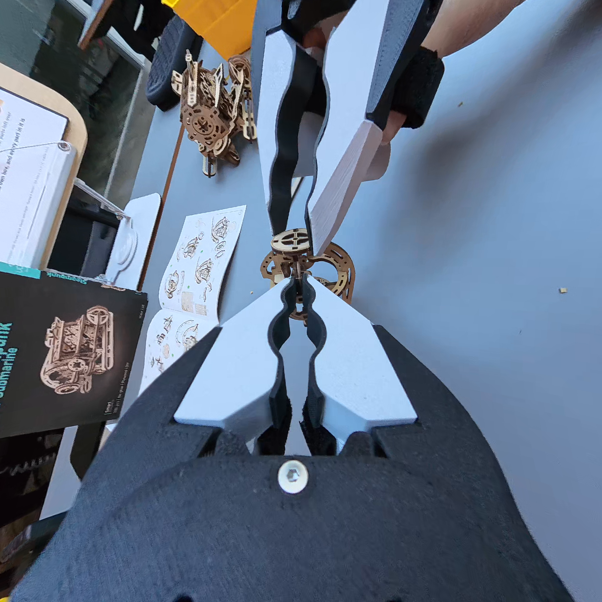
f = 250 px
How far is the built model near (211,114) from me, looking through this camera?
Close to 11.7 inches.

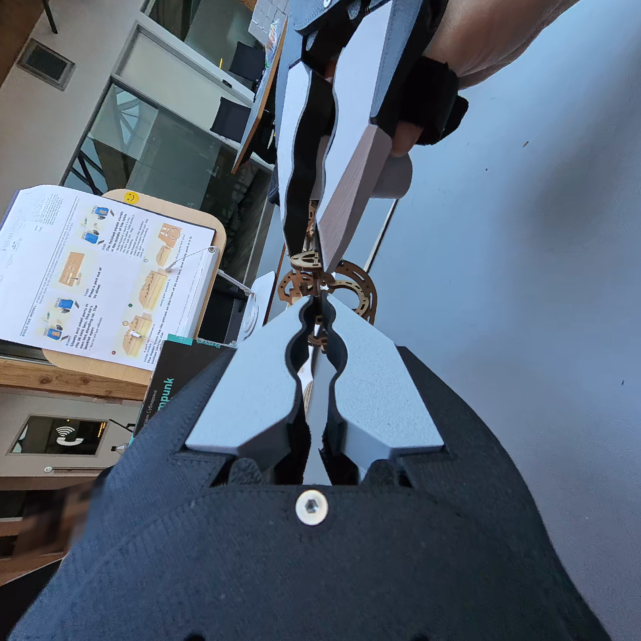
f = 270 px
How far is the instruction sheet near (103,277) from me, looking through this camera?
Close to 18.8 inches.

